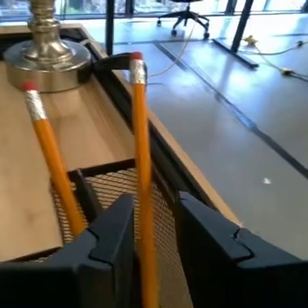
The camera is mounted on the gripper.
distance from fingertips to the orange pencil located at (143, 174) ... 1.6 cm.
